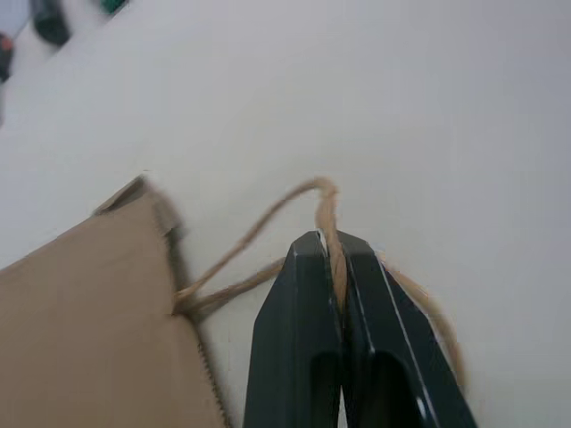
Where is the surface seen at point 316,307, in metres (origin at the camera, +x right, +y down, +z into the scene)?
(0.006, 0.016, 0.063)

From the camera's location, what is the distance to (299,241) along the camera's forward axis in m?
0.081

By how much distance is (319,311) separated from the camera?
2.44 inches

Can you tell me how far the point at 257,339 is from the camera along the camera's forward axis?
0.065m

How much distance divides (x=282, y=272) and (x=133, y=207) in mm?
132

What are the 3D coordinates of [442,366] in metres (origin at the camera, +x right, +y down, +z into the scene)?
(0.025, 0.024, 0.057)

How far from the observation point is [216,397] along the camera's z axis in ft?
0.371

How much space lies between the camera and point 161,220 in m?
0.174

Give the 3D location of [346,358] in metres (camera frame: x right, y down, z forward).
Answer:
(0.011, 0.026, 0.064)

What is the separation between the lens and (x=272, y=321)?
0.213 ft

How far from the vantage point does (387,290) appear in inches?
2.67

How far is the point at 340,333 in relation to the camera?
0.193 feet

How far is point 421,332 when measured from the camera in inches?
2.40
